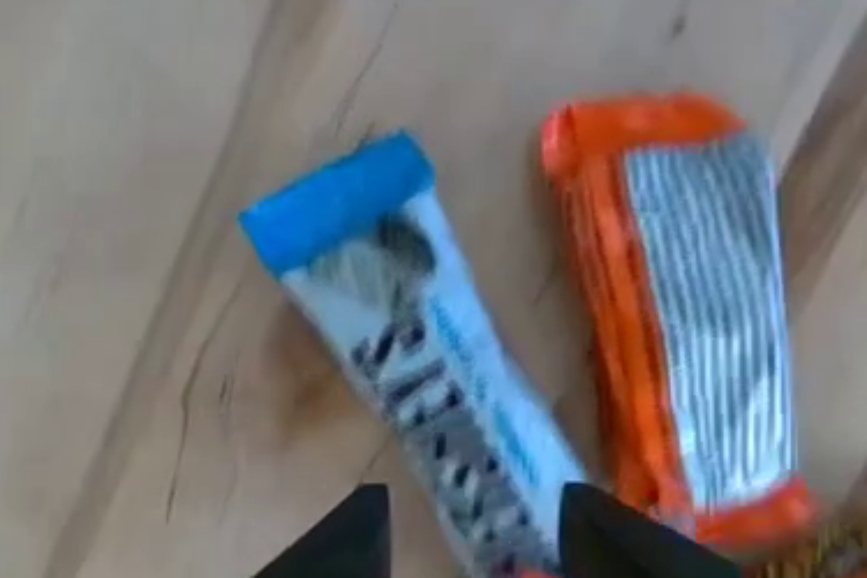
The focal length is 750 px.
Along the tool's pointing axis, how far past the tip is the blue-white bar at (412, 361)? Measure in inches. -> around 1 in
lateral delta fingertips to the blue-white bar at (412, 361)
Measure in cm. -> 1 cm left
